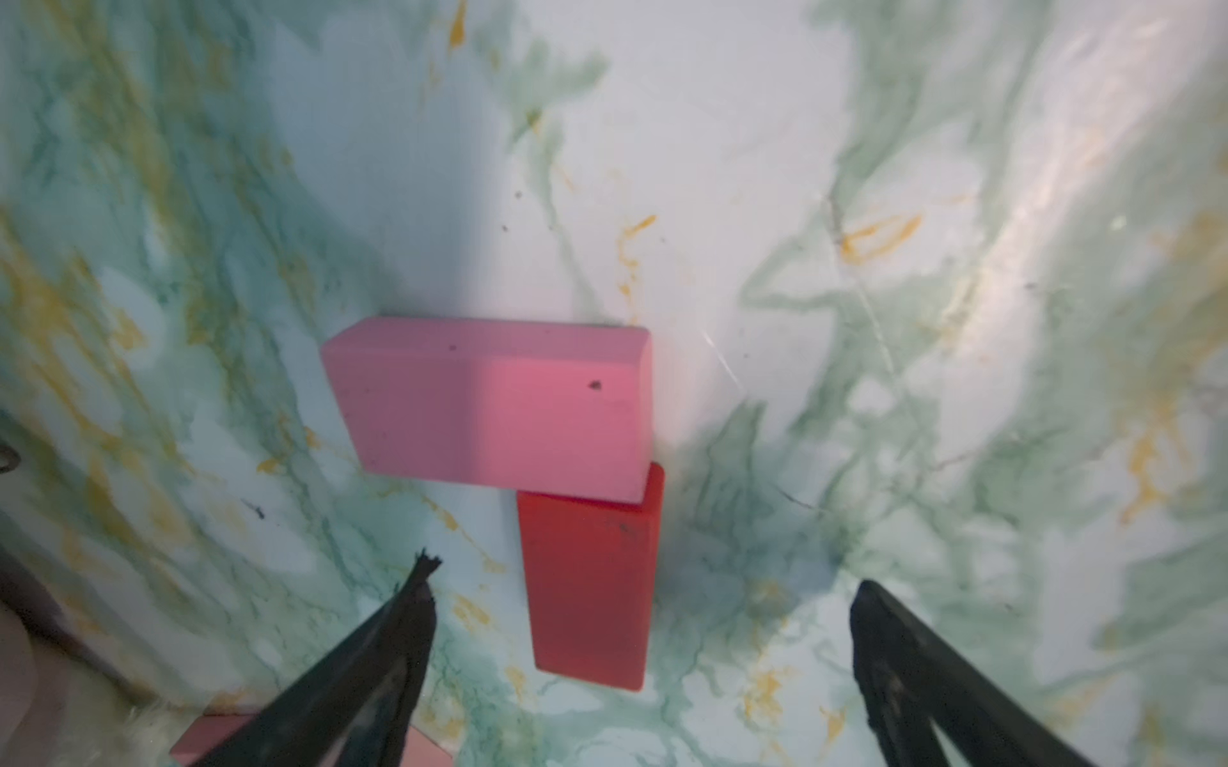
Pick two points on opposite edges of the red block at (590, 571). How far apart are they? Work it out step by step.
True span ≈ 3.0 cm
Edges: (523, 565), (654, 578)
Span in the image = √((654 - 523)² + (578 - 565)²) = 132 px
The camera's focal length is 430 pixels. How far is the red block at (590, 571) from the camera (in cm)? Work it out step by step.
Depth = focal length × true span / span in the image = 430 × 3.0 / 132 = 9.8 cm
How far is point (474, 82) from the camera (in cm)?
6.9
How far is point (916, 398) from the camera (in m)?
0.081
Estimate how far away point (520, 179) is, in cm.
7.4
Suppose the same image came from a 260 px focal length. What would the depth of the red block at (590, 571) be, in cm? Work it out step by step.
Depth = focal length × true span / span in the image = 260 × 3.0 / 132 = 5.9 cm
